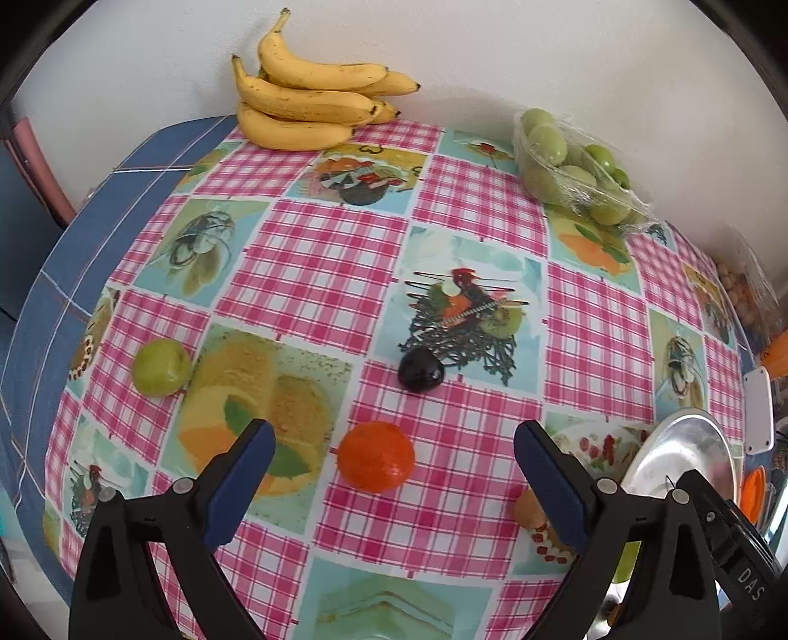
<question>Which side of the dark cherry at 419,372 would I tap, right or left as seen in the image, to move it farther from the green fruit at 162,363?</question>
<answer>left</answer>
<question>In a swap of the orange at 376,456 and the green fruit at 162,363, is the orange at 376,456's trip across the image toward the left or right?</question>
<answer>left</answer>
